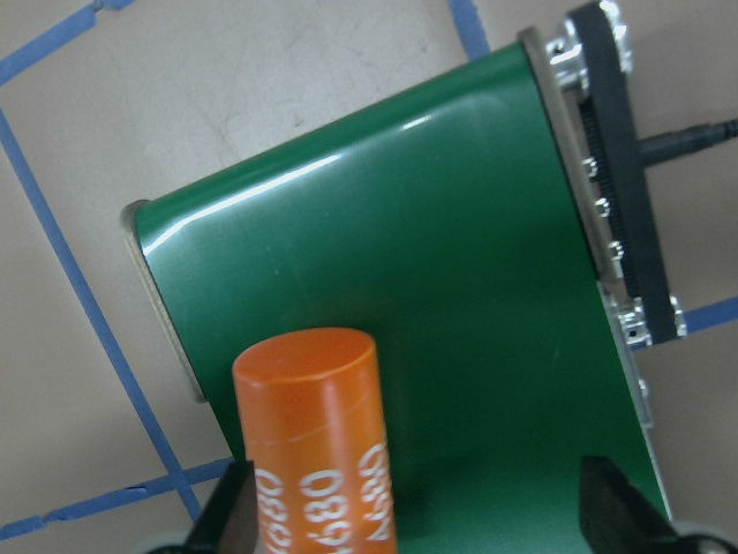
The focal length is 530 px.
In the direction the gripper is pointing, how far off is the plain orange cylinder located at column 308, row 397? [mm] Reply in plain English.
That'd be 5 mm.
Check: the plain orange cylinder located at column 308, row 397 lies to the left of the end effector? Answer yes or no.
yes
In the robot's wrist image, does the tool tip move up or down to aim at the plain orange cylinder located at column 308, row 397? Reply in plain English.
Shift up.
